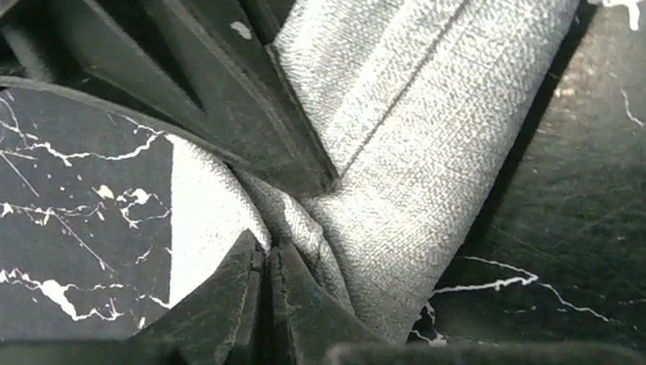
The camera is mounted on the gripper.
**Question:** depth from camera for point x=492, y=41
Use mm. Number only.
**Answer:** 119

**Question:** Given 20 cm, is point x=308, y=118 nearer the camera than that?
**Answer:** yes

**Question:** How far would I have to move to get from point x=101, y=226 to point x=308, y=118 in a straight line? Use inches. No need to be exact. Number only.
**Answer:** 5

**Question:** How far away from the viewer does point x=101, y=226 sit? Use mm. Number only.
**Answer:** 222

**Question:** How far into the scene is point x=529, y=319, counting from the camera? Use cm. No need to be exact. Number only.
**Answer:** 14

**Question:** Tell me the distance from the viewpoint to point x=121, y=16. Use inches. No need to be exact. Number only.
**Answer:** 5

